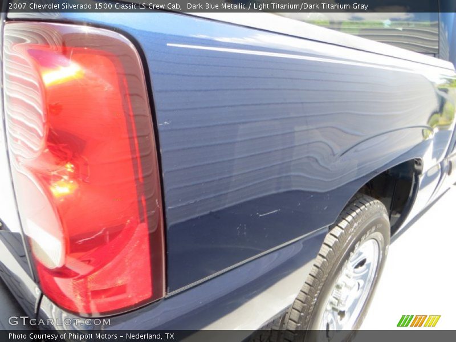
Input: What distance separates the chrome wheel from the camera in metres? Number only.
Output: 2.67
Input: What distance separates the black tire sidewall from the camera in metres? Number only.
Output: 2.38
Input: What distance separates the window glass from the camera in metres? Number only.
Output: 2.79
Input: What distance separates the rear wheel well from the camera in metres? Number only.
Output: 3.00
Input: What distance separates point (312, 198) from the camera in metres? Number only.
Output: 2.07
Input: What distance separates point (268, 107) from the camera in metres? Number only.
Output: 1.85
